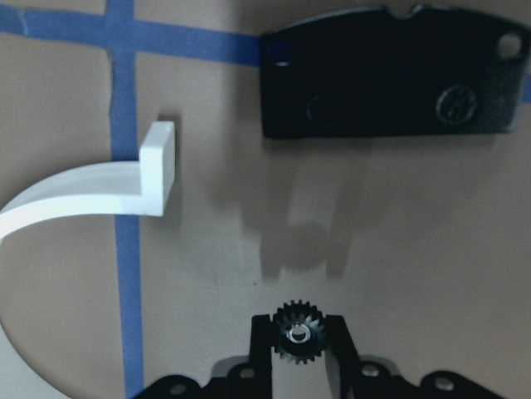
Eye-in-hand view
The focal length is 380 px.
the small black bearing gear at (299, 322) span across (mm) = 17
